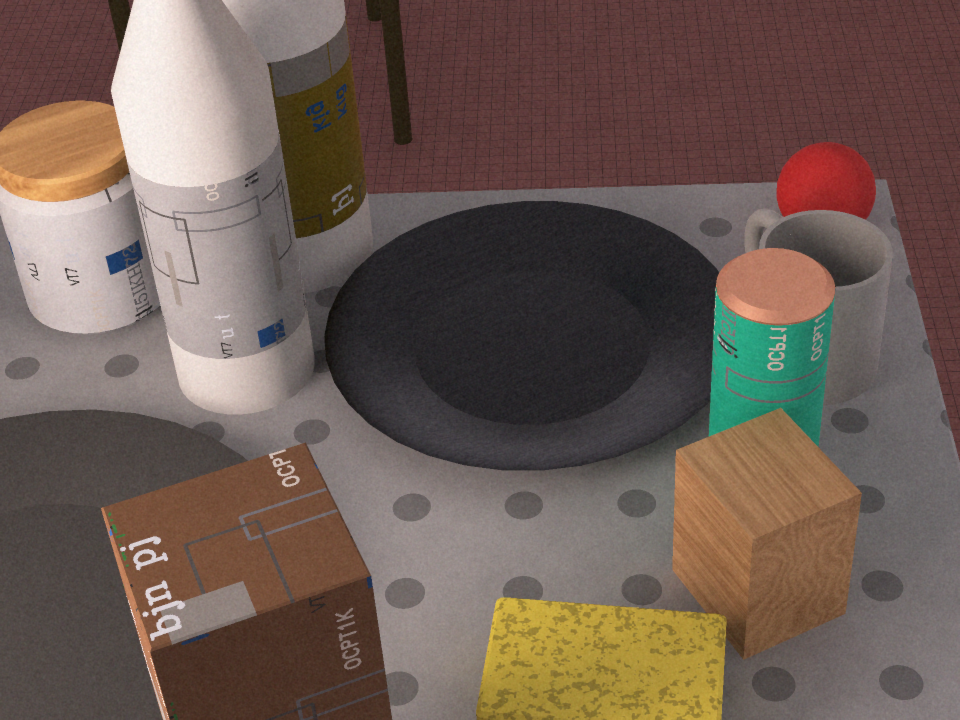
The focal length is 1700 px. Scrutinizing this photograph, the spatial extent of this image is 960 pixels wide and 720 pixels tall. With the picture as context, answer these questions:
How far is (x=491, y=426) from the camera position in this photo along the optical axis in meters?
0.886

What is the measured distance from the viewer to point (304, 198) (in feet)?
3.099

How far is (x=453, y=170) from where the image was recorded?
2545 millimetres

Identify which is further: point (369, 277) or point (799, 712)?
point (369, 277)

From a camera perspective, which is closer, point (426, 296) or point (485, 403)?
point (485, 403)

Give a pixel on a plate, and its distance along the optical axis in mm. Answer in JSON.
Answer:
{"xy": [527, 335], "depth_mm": 942}

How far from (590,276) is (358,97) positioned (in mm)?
1792

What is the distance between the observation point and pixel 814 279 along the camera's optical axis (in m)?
0.760

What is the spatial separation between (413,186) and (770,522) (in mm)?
1839

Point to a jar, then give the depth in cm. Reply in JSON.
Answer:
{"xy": [75, 219], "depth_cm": 91.0}

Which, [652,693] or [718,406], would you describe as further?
[718,406]

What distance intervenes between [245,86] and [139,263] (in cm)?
18.6

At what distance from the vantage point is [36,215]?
0.908 m

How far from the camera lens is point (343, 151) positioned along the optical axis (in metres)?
0.945

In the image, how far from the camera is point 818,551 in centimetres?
74.6

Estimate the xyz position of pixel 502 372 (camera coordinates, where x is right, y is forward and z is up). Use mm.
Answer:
(12, 920, -7)

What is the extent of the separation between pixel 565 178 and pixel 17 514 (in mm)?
1729

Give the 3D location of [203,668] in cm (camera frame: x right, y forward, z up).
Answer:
(-9.0, 55.5, -10.1)

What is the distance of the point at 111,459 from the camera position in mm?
875
